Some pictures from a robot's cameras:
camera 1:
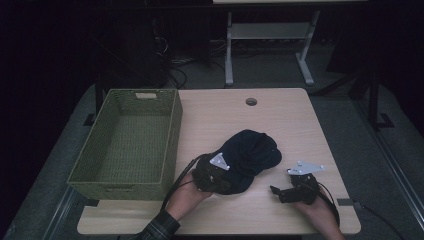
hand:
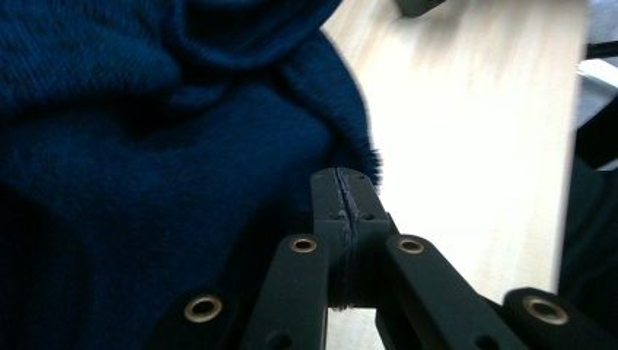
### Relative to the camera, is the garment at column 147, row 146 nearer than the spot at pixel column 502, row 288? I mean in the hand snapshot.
yes

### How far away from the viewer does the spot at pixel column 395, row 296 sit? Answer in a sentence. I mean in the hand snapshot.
Its depth is about 6.7 cm.

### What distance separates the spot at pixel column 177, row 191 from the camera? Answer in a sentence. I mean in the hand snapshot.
The depth is 9.4 cm.

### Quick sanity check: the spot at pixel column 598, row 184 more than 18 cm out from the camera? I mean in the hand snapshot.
yes

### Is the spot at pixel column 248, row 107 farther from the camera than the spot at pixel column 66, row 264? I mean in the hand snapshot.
yes

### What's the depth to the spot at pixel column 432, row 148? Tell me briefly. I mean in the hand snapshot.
16.8 cm.

